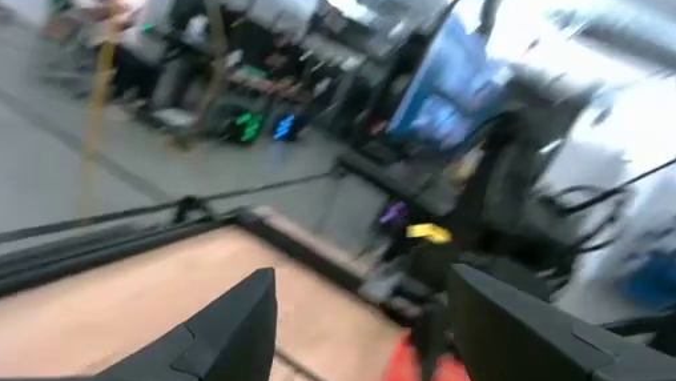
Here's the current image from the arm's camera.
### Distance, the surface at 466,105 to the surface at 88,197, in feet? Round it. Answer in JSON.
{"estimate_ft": 7}

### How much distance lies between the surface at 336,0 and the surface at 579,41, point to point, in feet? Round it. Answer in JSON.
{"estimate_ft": 8}

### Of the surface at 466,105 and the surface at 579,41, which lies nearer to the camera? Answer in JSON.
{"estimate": "surface at 466,105"}

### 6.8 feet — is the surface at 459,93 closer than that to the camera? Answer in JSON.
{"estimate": true}

